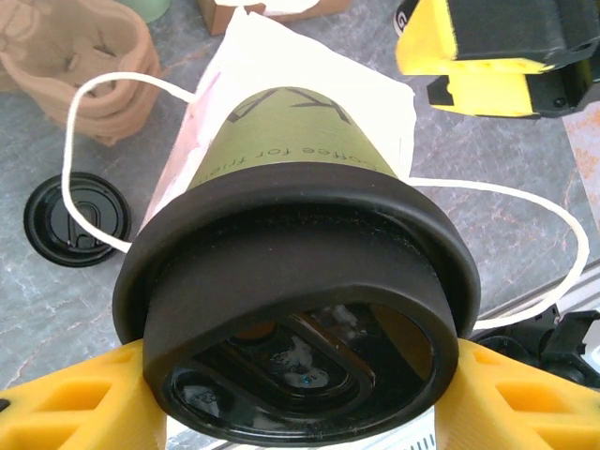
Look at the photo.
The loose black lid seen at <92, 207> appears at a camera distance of 35.9 cm.
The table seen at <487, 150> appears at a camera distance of 58.9 cm.
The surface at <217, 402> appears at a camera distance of 8.9 cm.
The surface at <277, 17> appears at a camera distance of 47.4 cm.
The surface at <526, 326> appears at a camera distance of 54.2 cm.
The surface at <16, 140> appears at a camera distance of 38.6 cm.
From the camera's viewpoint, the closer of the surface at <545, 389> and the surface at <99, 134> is the surface at <545, 389>.
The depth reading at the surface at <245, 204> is 6.9 cm.
